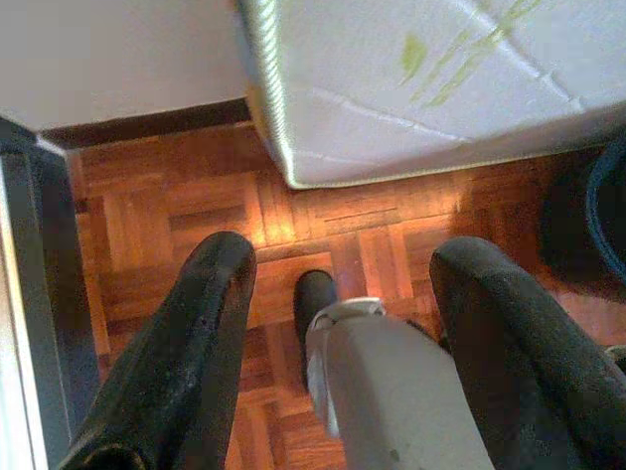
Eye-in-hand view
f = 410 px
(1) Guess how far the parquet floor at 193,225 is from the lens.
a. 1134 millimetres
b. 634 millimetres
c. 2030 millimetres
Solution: b
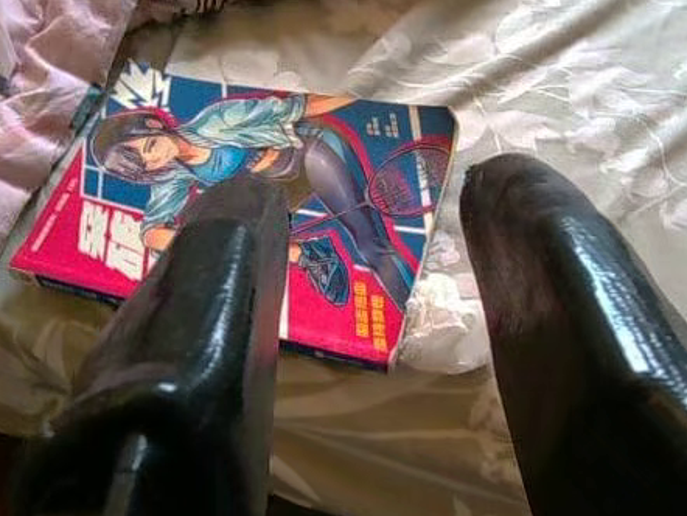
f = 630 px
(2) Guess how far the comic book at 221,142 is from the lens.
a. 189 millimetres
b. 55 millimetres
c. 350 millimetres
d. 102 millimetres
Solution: c
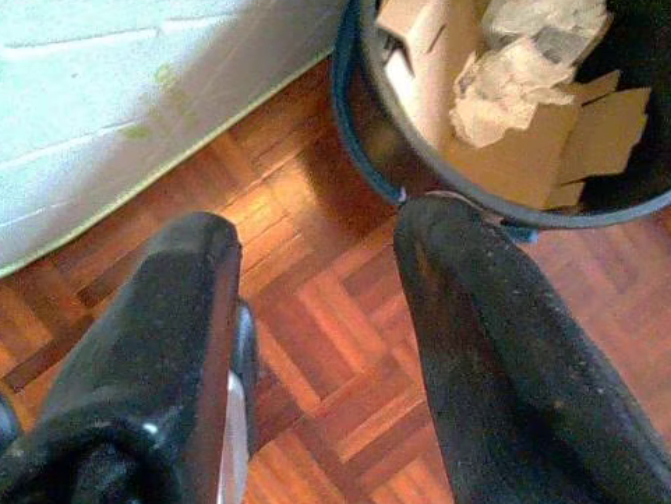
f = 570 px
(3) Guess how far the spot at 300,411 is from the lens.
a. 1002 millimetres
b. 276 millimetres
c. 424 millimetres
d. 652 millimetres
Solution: d
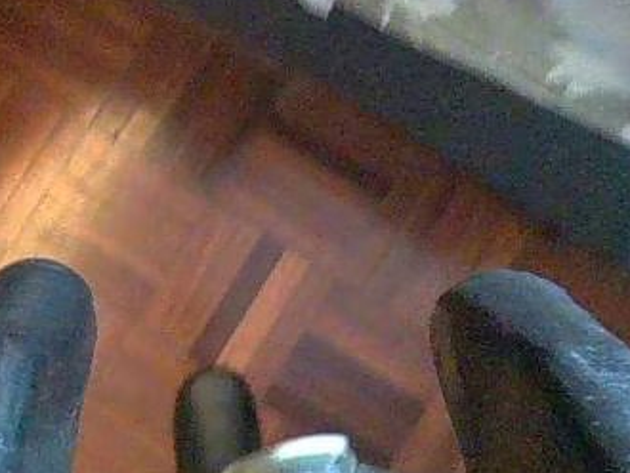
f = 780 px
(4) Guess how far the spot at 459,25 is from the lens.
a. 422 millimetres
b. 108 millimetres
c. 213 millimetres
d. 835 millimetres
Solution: a
